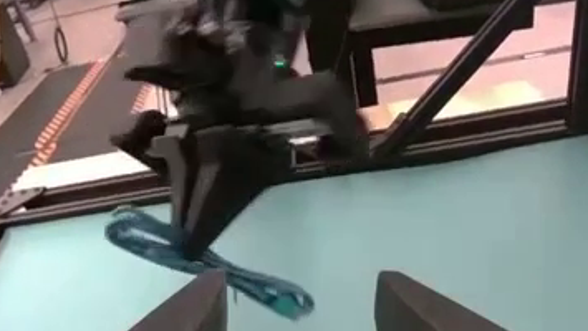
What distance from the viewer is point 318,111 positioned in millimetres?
309

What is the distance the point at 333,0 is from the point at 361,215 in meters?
0.501

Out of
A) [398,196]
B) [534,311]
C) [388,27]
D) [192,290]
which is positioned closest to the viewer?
[192,290]

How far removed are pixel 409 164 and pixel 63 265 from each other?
1.405 ft

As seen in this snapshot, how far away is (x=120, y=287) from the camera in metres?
0.558

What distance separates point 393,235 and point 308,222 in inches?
3.74

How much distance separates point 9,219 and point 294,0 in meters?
0.554

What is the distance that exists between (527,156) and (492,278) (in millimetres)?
214

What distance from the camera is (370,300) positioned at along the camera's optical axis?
483 millimetres

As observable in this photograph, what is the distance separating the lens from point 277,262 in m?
0.545

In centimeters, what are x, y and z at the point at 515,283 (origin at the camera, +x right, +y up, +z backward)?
(19.2, -10.4, -47.4)

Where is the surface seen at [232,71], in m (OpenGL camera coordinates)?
(-0.035, 0.053, -0.308)

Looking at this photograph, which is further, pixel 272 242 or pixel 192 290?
pixel 272 242

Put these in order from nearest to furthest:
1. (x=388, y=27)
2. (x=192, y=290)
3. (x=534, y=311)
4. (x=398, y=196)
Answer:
(x=192, y=290) → (x=534, y=311) → (x=398, y=196) → (x=388, y=27)

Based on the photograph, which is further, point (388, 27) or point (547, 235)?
point (388, 27)

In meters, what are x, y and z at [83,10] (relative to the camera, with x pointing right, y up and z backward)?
(-1.969, 1.443, -4.958)

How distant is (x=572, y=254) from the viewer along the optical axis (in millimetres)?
496

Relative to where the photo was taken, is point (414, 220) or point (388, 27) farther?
point (388, 27)

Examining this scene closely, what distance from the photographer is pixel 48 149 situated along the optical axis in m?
2.892

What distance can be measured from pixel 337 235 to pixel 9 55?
418.1 cm

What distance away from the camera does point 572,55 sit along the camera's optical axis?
2.024 ft

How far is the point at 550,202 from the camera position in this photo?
22.14 inches

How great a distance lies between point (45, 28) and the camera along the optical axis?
4771 mm
